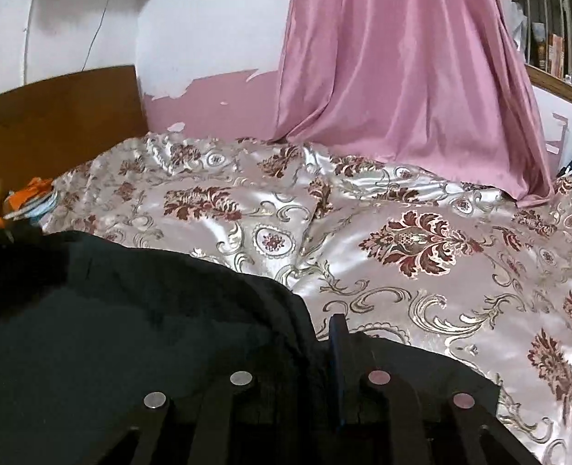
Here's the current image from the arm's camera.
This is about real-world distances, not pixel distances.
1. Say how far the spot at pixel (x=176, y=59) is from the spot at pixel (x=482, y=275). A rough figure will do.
Best guess: 1513mm.
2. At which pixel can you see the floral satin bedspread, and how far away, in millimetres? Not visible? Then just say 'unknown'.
(x=486, y=263), 322mm
